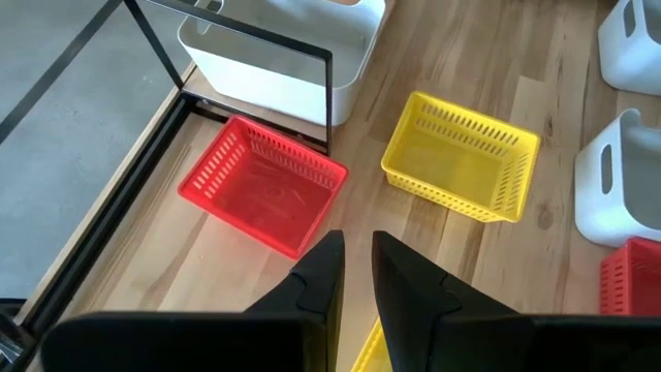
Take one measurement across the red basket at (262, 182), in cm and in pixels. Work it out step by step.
Real span ≈ 11.2 cm
Edges: (237, 228), (286, 138)
Apparent span = √((286 - 237)² + (228 - 138)²) = 102 px
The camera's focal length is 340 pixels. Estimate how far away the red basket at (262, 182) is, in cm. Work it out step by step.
Distance from the camera = focal length · real span / apparent span = 340 · 11.2 / 102 = 37.3 cm
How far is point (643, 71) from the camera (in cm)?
42.3
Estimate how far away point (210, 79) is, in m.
0.383
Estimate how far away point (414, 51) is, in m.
0.492
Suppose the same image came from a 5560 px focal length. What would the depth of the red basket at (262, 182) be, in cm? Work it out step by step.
Distance from the camera = focal length · real span / apparent span = 5560 · 11.2 / 102 = 610.5 cm
